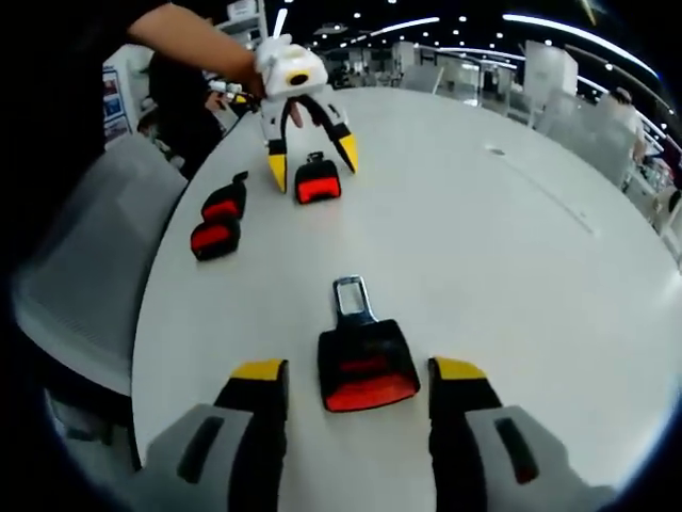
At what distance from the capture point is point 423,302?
6.02 inches

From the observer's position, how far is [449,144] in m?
0.367

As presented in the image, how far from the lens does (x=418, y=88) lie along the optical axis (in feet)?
3.869

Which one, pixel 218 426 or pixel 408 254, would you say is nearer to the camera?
pixel 218 426

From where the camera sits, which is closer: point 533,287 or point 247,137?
point 533,287

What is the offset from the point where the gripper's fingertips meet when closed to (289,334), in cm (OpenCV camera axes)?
(-4.5, -1.1, 2.0)

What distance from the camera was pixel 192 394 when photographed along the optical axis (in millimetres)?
112

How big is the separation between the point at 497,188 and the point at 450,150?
0.438 feet

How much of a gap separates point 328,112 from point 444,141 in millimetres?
262

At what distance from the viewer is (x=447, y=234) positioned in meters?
0.198

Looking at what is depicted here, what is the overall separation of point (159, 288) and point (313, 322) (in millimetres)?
190

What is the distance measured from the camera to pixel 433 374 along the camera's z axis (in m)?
0.092

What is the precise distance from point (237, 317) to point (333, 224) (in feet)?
0.407

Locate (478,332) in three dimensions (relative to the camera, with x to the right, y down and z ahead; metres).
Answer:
(0.090, 0.049, 0.131)

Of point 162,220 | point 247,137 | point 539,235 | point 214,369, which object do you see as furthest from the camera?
point 247,137

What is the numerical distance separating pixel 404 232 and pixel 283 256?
0.368 feet

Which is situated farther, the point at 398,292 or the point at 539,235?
the point at 539,235

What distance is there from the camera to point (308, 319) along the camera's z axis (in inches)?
5.98

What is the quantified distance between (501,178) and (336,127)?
25.5 cm

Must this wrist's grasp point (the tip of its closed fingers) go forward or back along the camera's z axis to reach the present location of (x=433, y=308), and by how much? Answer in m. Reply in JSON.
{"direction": "forward", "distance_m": 0.023}

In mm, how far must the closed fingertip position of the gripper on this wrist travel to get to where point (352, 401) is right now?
34

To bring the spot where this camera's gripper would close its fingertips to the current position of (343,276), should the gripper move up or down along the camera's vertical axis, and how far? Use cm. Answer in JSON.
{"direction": "up", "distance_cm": 4.9}

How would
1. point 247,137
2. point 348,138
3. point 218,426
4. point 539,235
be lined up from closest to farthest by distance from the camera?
point 218,426 → point 539,235 → point 348,138 → point 247,137

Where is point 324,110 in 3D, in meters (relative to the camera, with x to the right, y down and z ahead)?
(-0.031, -0.193, 0.240)

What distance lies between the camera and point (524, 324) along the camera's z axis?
0.127 metres

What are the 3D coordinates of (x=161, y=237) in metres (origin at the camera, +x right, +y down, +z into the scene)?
(-0.315, -0.040, 0.279)

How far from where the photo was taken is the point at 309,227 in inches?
8.63
